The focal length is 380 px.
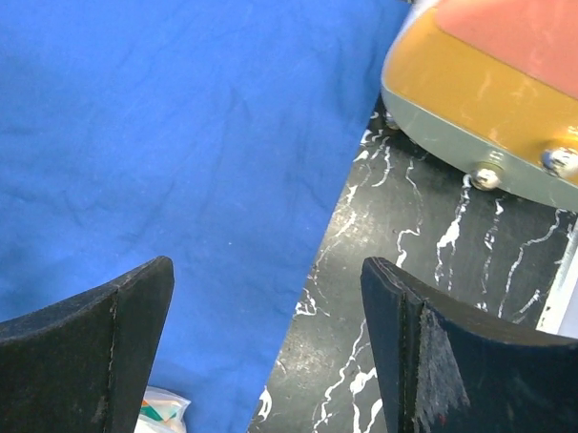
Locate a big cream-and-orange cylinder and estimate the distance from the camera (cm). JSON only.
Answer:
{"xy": [497, 92], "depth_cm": 20.1}

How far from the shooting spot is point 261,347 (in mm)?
333

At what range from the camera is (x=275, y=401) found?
34.1cm

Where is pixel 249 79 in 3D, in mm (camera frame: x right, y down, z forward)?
(-36, -124, 341)

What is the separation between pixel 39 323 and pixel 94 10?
358mm

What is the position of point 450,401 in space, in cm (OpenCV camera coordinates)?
(3.2, 3.7, 7.4)

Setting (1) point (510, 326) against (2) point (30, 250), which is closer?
(1) point (510, 326)

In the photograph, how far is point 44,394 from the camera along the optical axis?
6.6 centimetres

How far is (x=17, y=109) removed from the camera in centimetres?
33.3

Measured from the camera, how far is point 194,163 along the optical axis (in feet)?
1.10

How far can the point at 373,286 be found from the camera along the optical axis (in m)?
0.13

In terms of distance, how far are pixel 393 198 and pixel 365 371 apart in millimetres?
162

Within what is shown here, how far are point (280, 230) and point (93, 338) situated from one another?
0.843 ft

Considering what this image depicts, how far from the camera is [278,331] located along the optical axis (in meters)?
0.33

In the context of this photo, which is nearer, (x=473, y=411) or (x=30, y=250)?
(x=473, y=411)

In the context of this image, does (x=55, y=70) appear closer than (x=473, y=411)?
No

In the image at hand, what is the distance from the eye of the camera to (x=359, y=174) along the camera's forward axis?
350 millimetres

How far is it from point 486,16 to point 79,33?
337 millimetres
